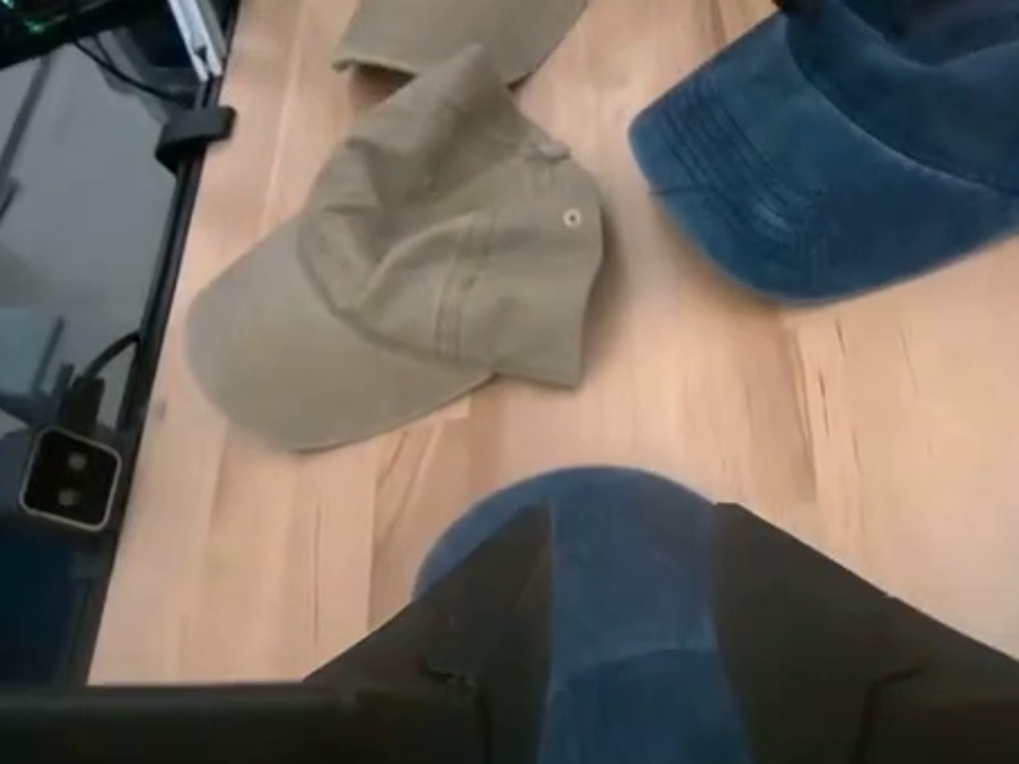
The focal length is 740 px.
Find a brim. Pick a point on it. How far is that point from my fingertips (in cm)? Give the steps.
Where the fingertips would meet: at (641, 534), depth ≈ 10.9 cm
Brim: at (305, 379), depth ≈ 33.1 cm
Ahead = object depth - fingertip depth = 33.1 - 10.9 = 22.2 cm
Right of the fingertips ≈ -13.1 cm
Down from the fingertips ≈ -3.2 cm
Total distance = √(ahead² + right² + down²) = √(22.2² + (-13.1)² + (-3.2)²) = 26.0 cm
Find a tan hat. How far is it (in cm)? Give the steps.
Location: (404, 34)
Edge pixels: (341, 41), (557, 41)
Span in pixels = 557 - 341 = 216 px
Physical span ≈ 12.1 cm
Distance = focal length · physical span / span in pixels = 740 · 12.1 / 216 = 41.5 cm
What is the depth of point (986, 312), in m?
0.273
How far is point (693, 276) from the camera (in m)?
0.320
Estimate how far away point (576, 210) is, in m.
0.309
